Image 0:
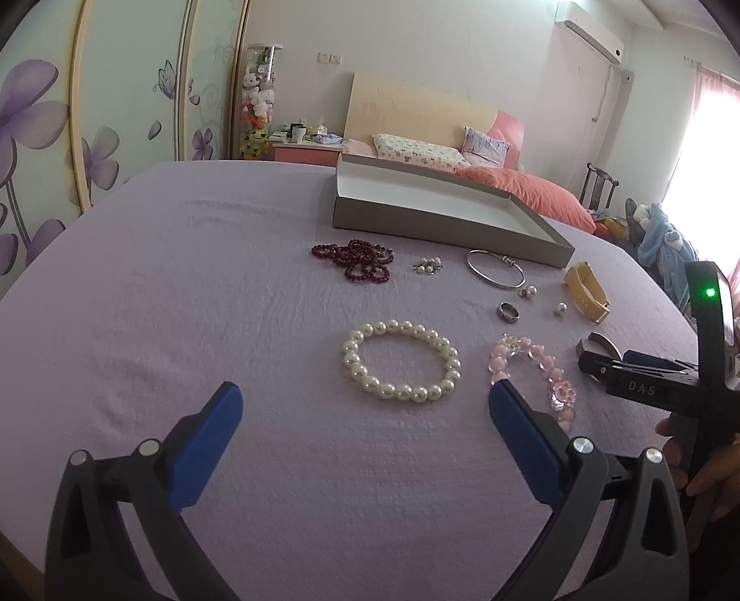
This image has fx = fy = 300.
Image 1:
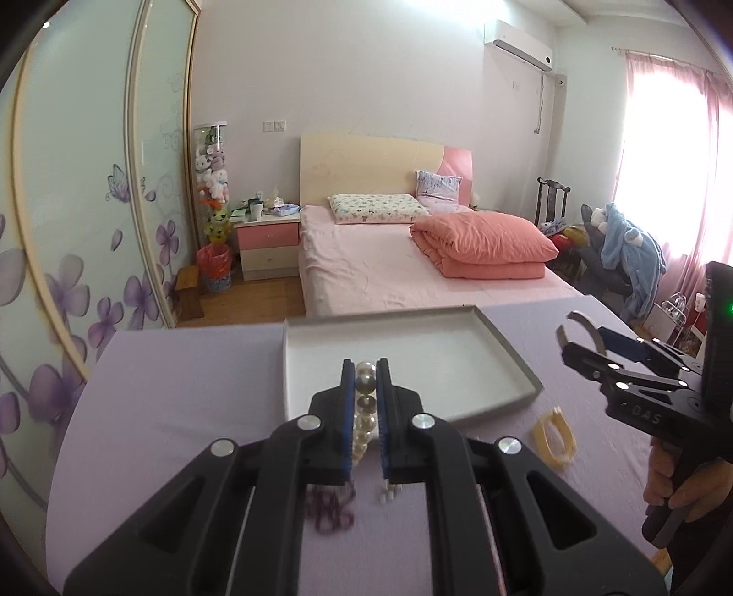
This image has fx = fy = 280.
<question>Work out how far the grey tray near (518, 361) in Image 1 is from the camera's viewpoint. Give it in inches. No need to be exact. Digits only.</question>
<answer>14</answer>
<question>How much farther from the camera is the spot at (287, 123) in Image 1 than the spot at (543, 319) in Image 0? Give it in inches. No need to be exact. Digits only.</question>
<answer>59</answer>
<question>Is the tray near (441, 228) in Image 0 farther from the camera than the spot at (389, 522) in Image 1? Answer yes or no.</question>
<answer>yes</answer>
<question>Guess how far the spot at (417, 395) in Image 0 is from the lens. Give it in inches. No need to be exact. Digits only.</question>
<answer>6</answer>
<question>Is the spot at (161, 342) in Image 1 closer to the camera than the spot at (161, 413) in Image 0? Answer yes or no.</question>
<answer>no</answer>
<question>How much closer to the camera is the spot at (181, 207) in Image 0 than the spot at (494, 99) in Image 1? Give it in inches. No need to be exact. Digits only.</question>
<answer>65</answer>
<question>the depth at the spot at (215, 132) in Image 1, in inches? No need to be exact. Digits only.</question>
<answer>59</answer>
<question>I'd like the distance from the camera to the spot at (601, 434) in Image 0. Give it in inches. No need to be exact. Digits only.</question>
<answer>6</answer>
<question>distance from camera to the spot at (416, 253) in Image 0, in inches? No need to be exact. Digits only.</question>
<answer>11</answer>
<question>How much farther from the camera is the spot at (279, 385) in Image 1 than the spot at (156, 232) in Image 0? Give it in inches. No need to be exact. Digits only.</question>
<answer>4</answer>
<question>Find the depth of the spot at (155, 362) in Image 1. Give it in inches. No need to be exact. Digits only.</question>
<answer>13</answer>
